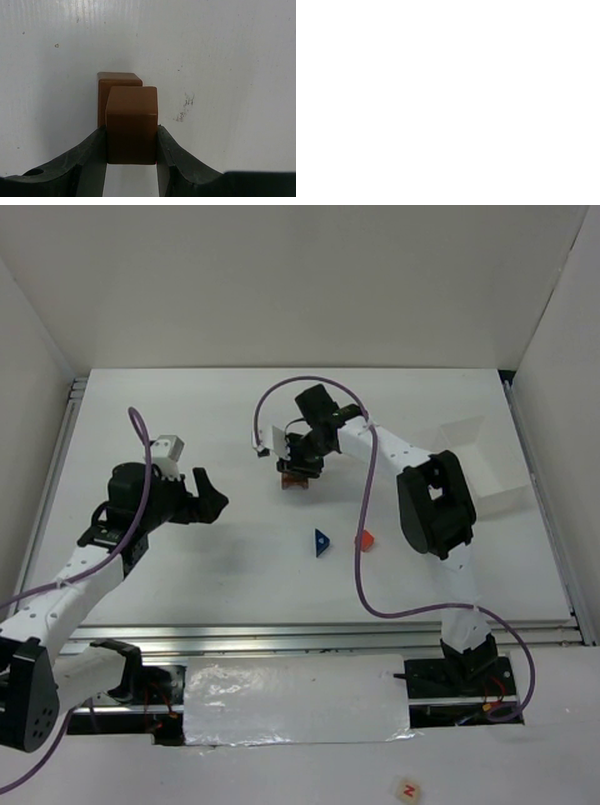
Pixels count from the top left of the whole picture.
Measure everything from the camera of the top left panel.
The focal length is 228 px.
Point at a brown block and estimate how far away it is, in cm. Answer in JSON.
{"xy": [131, 123], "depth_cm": 12.8}
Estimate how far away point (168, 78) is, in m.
0.187
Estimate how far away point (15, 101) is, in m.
0.166
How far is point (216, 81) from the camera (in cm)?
19.7
